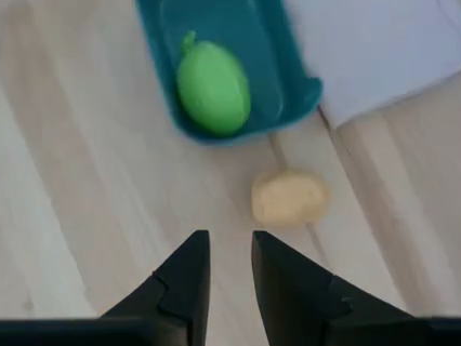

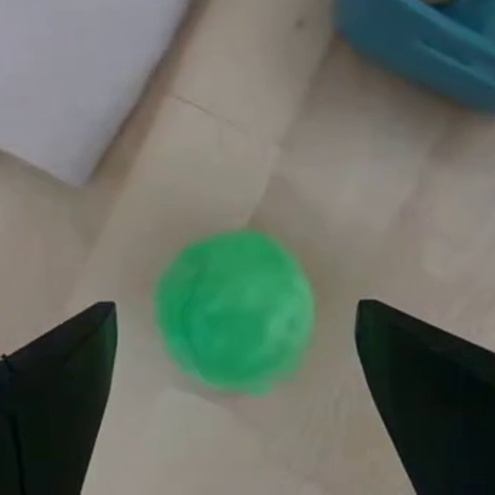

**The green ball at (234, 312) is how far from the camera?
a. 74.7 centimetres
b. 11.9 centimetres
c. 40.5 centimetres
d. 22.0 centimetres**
b.

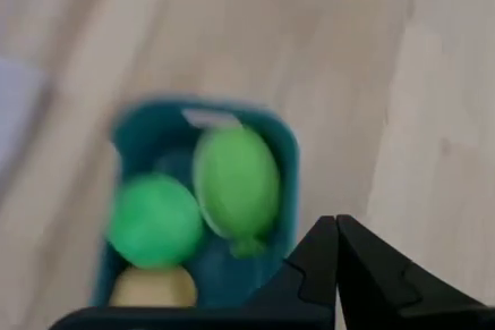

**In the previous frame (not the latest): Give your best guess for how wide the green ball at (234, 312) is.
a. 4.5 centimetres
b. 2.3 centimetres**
a.

